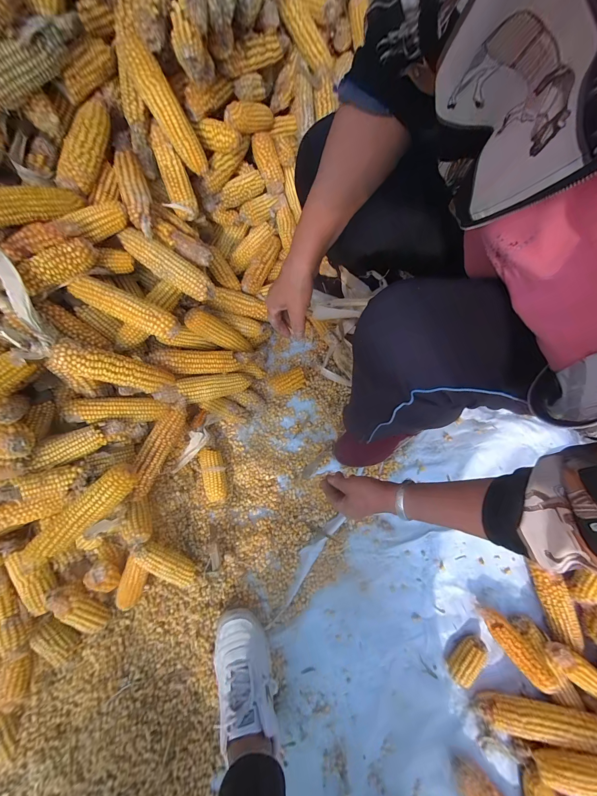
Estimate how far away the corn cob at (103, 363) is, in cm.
49.8
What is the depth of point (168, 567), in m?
0.53
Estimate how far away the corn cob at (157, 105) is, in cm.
49.4
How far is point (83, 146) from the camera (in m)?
0.45
